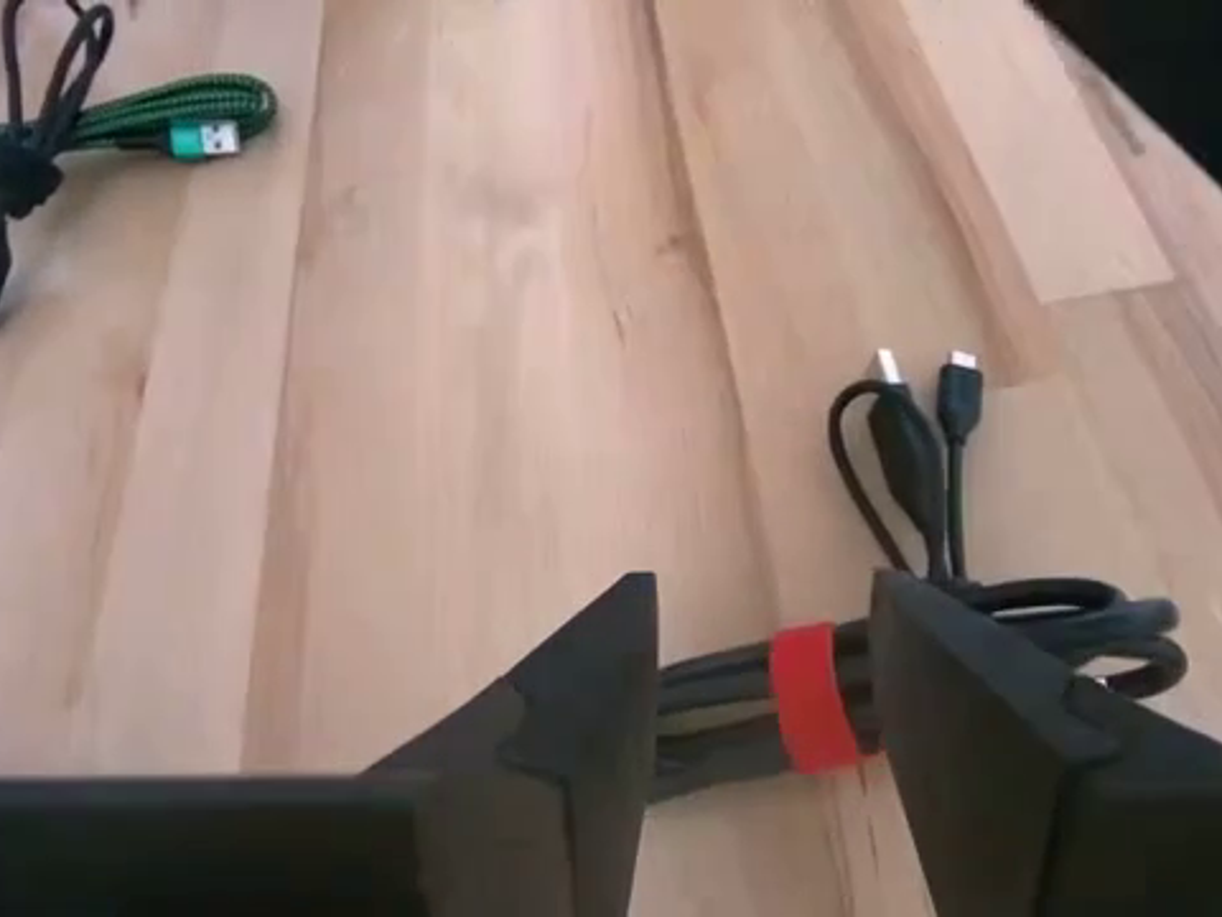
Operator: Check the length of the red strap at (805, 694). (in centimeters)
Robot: 3.0 centimeters
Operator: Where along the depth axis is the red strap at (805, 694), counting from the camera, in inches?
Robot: 6.5 inches
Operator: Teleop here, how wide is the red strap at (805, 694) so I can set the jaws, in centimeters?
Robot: 1.3 centimeters
